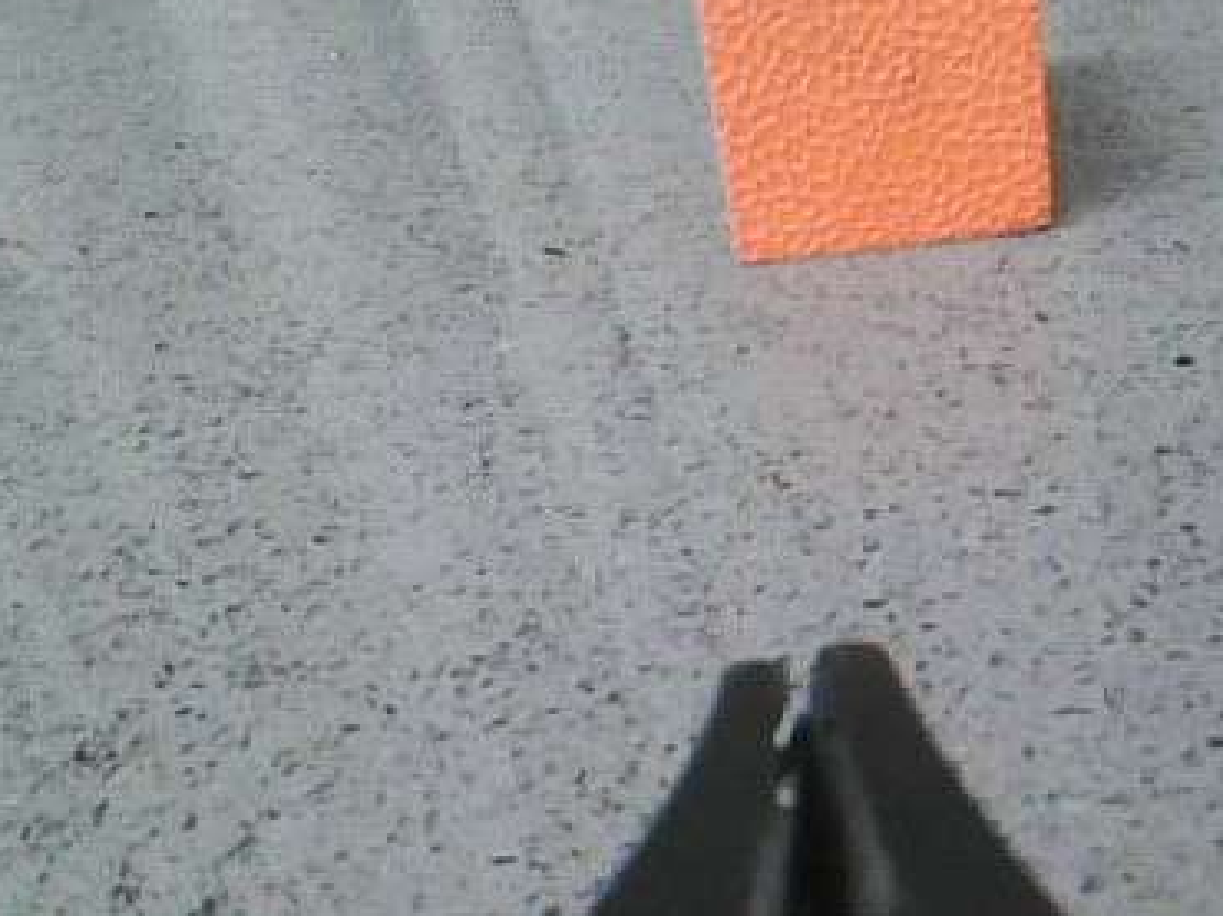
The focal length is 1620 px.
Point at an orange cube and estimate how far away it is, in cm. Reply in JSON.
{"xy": [874, 81], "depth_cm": 28.7}
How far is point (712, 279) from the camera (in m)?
0.303
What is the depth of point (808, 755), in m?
0.096
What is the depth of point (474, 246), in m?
0.326
